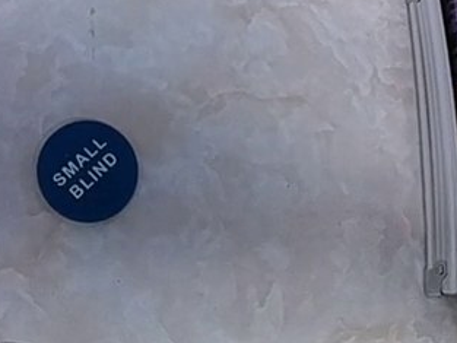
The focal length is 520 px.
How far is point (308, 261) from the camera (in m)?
0.254
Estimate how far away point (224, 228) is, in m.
0.249
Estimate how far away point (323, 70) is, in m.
0.291
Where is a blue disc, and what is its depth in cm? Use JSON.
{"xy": [86, 165], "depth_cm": 23.8}
